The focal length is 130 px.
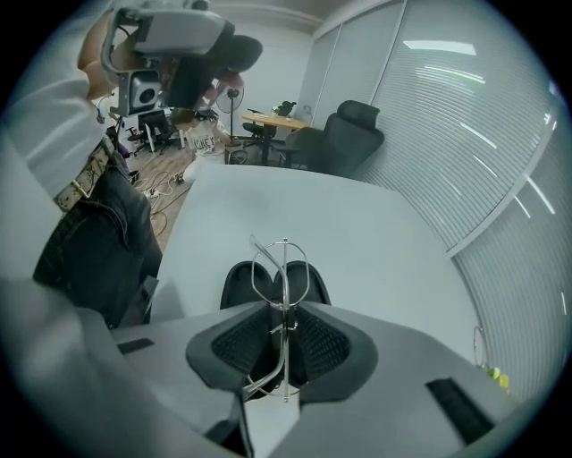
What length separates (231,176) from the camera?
1.143 feet

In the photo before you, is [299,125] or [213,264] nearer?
[213,264]

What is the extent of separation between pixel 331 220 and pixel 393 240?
20.8 cm

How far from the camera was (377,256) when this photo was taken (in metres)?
0.274

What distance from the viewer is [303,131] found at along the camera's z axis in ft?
3.262

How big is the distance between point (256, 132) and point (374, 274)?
105.27 inches

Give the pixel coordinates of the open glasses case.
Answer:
(237, 283)

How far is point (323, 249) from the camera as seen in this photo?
255 millimetres

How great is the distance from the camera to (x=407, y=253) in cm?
30.8

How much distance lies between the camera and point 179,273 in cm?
16.8

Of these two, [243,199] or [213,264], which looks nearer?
[213,264]

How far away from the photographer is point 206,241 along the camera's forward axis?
0.213 meters

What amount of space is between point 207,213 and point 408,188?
94.5 cm

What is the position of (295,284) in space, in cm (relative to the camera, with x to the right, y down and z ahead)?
(1.2, 6.7, 16.9)

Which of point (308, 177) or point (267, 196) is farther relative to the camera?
point (308, 177)

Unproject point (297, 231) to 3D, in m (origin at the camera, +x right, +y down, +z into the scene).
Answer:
(0.022, -0.002, 0.271)

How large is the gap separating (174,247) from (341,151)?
1.098 m

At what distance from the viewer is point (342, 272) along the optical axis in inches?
9.07
